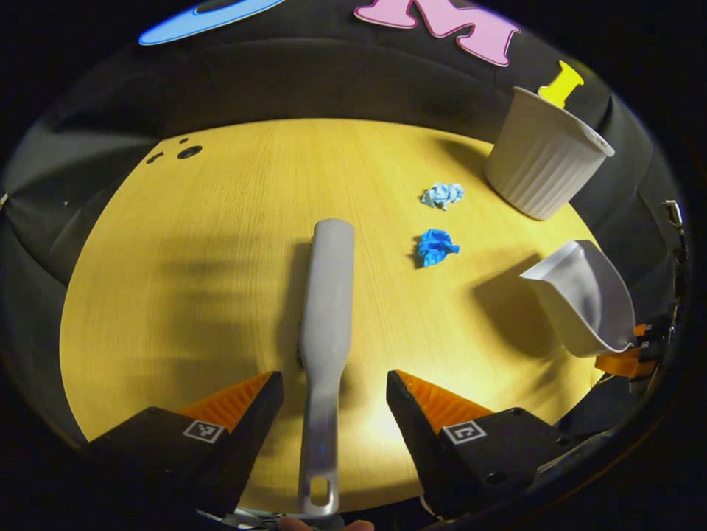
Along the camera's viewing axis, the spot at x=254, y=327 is 0.19 m out.
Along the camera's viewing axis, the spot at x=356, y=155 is 0.34 m out.
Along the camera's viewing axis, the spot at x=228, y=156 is 0.30 m out.
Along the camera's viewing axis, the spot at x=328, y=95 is 0.35 m out.
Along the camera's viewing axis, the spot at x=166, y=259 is 0.20 m out.
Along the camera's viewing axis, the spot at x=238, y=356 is 0.17 m out.
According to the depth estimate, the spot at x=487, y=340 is 0.21 m from the camera.
